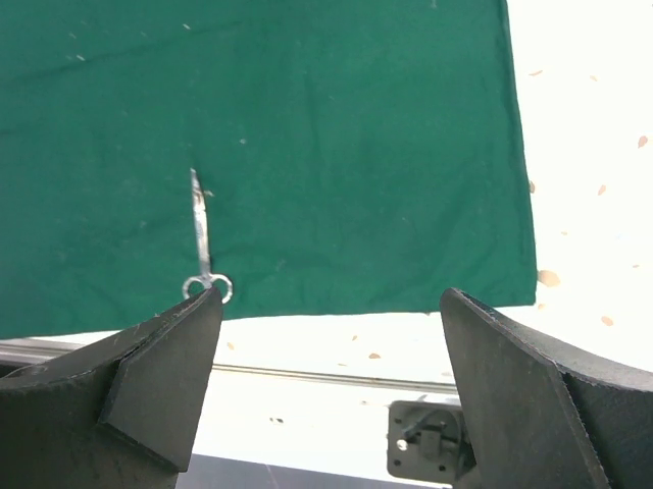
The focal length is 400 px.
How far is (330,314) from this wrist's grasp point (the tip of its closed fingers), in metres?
0.238

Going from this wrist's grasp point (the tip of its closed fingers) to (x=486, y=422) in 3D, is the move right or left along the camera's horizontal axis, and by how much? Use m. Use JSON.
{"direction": "right", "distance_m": 0.042}

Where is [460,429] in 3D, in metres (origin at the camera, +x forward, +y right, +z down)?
(0.357, 0.113, 0.160)

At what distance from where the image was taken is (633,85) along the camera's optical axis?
0.323 m

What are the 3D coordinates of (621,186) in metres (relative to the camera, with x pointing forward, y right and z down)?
(0.328, 0.237, -0.053)

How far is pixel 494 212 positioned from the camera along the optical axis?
34.7 cm

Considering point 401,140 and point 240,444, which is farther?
point 240,444

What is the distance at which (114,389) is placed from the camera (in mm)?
77

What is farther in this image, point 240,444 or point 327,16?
point 240,444

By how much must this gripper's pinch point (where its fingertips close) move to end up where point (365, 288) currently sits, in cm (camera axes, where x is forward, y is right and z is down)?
(22.4, 3.0, 1.7)

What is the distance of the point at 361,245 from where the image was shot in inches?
14.67

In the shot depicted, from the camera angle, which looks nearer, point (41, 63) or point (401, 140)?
point (401, 140)

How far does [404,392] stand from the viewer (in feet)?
1.232

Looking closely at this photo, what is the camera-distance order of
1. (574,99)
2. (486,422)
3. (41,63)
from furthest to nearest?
(41,63) > (574,99) > (486,422)

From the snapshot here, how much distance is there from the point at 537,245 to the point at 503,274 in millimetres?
38

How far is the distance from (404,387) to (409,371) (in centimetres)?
1.7

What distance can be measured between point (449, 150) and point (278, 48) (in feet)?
0.625

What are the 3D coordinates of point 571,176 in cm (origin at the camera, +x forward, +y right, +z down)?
(33.5, 20.0, -6.3)

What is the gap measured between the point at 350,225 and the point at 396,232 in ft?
0.140

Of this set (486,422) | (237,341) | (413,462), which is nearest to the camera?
(486,422)

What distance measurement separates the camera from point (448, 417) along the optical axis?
14.21 inches

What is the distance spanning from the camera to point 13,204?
0.459 metres

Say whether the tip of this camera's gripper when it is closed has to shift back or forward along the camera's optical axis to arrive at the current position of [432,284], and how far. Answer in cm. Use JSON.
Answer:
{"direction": "forward", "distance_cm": 21.1}

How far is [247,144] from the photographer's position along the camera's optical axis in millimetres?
394

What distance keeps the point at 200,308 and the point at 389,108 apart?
0.294 metres

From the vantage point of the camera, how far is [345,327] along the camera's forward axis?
0.384 m

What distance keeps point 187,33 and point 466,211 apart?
0.328 metres
